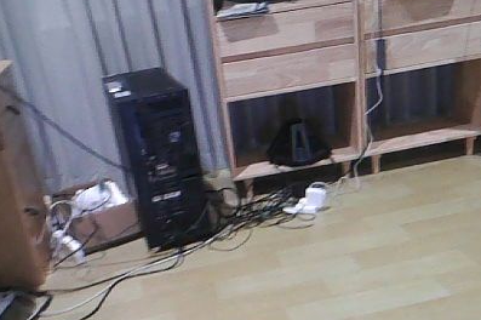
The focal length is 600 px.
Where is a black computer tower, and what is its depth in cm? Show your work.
Pixel: (149, 101)
Endpoints: (125, 165), (197, 149)
Apparent span = √((197 - 125)² + (165 - 149)²) = 74 px
True span ≈ 26.0 cm
Depth = focal length × true span / apparent span = 600 × 26.0 / 74 = 210.8 cm
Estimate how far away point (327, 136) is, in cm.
286.1
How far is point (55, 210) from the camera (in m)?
2.363
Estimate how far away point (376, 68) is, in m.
2.465
